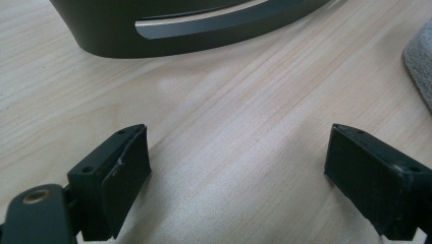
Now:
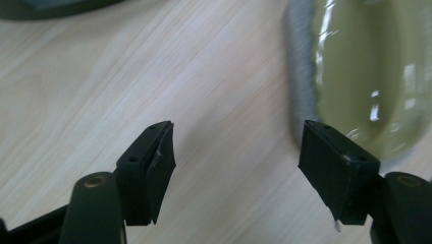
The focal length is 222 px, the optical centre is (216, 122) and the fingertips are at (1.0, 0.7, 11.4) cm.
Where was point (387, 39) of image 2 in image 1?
out of view
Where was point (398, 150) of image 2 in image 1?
out of view
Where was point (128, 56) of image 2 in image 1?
[226, 92]
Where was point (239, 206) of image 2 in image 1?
out of view
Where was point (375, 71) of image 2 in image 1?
out of view
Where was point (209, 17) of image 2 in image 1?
[316, 61]
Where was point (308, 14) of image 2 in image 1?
out of view
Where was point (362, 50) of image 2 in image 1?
out of view
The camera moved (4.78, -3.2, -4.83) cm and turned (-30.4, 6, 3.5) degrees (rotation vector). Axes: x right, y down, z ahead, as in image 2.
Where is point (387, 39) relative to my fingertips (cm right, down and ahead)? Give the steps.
Match in image 1: out of view, so can't triangulate
Depth by eye ≈ 12.2 cm
Right of the camera = (x - centre x) × depth / focal length = (387 - 216) × 12.2 / 222 = 9.4 cm
Down from the camera = (y - centre y) × depth / focal length = (39 - 122) × 12.2 / 222 = -4.6 cm
From the fingertips = (right, down, depth) - fingertips = (9.4, -4.6, 12.2) - (1.0, 0.7, 11.4) = (8.4, -5.3, 0.8) cm
Between the fingers? no
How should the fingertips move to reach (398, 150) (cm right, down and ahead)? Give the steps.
Match in image 1: out of view, so can't triangulate
Depth by eye ≈ 12.6 cm
Right of the camera ≈ 10.5 cm
Down from the camera ≈ 1.7 cm
From the fingertips = (right, down, depth) - fingertips = (10.5, 1.7, 12.6) - (1.0, 0.7, 11.4) = (9.5, 1.0, 1.2) cm
Between the fingers? no
